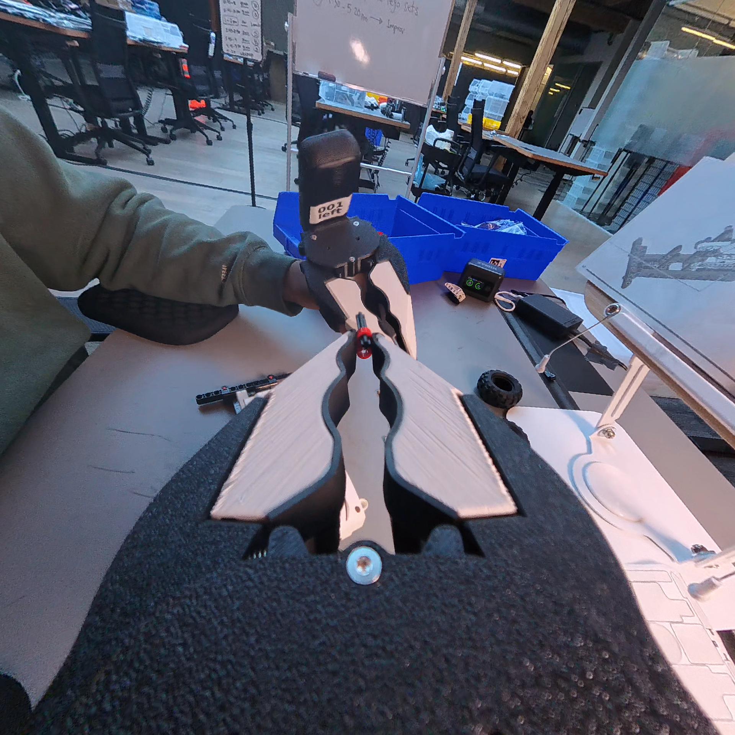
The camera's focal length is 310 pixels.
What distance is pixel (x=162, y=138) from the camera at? 3.509 metres
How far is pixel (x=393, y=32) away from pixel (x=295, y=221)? 2.137 metres
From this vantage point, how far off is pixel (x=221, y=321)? 0.404 metres
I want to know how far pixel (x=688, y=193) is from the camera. 0.278 metres
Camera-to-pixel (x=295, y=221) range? 0.600 metres
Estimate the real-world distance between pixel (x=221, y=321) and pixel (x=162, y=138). 4.546 metres
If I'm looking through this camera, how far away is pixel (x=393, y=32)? 1.840 metres
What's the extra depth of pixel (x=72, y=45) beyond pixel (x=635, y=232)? 1.920 metres
